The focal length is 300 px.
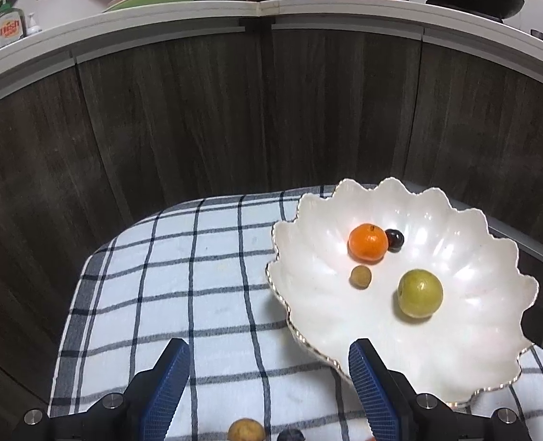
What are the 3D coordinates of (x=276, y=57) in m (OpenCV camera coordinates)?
(0.012, -0.396, 0.634)

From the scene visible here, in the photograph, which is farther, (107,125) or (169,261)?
(107,125)

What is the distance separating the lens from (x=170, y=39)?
459 millimetres

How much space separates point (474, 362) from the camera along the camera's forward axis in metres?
0.201

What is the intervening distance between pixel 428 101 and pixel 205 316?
0.534 metres

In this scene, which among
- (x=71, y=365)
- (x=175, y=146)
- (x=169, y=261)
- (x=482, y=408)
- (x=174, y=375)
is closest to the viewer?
(x=174, y=375)

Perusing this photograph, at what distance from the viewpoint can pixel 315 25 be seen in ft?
1.743

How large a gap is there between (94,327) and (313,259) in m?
0.254

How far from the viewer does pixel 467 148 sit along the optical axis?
0.469 m

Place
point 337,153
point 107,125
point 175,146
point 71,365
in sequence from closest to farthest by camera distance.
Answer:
1. point 71,365
2. point 107,125
3. point 175,146
4. point 337,153

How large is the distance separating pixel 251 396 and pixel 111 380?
134mm

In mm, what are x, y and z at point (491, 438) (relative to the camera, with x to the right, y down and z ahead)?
(62, 56, 46)

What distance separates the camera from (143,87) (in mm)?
462

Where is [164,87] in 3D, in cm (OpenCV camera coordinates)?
(-19.9, -26.1, 49.9)

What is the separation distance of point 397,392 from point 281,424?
163mm

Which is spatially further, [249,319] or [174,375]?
[249,319]

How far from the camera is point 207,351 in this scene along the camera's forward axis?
0.247 m

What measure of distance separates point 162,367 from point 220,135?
63.2 centimetres

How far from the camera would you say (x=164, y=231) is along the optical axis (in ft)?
1.296

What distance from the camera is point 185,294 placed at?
0.304 m

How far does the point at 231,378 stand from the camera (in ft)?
0.739

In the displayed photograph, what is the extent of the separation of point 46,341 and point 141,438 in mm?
577
